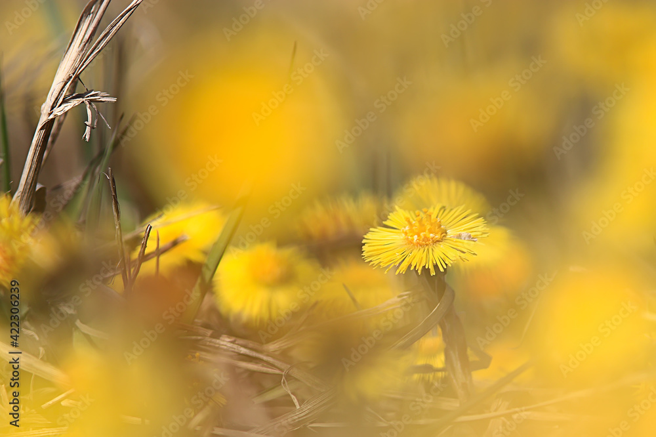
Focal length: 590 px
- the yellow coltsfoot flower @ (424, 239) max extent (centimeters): 2.6
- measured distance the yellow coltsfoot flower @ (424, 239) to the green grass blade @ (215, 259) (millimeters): 46
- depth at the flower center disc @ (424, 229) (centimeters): 11.9
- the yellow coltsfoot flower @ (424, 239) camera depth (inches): 4.6
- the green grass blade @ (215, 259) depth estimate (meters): 0.130
